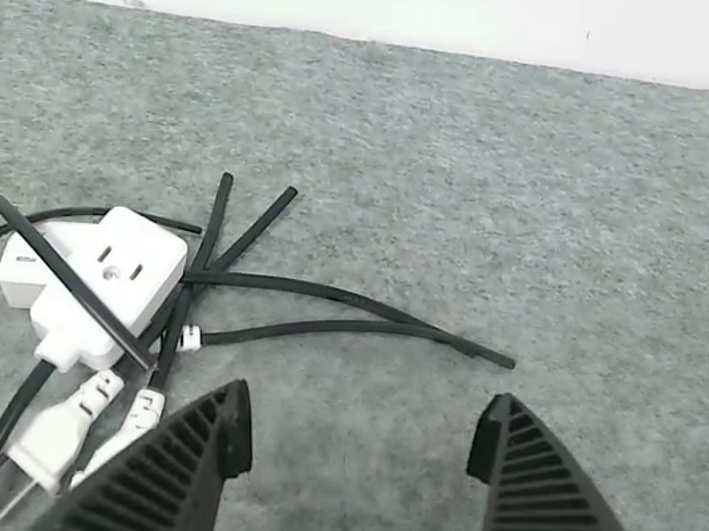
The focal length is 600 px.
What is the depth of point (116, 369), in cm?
20.3
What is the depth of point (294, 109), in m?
0.349
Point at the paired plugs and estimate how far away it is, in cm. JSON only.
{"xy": [78, 429], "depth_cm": 18.6}
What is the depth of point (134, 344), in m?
0.184
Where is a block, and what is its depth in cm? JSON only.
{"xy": [105, 274], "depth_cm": 19.5}
